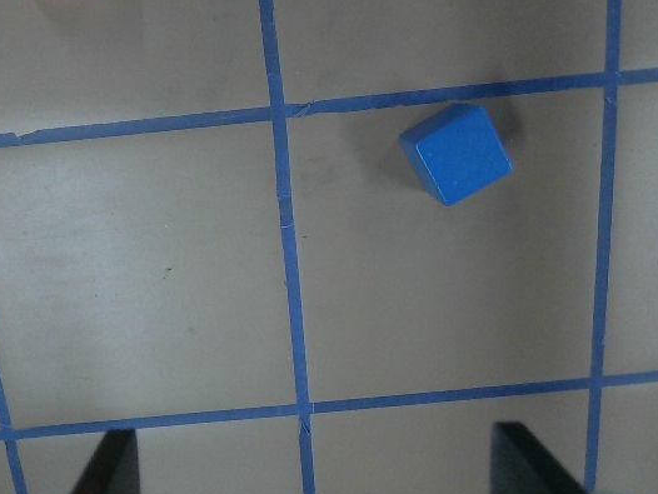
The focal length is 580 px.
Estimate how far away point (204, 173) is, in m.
0.427
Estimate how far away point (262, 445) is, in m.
0.483
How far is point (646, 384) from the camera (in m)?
0.470
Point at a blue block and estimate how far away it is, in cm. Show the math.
Location: (458, 156)
Edges: (436, 115), (478, 191)
Size in pixels = √((478 − 436)² + (191 − 115)²) = 87 px
True size ≈ 5.9 cm
Distance = focal length × true size ÷ size in pixels = 580 × 5.9 ÷ 87 = 39.3 cm
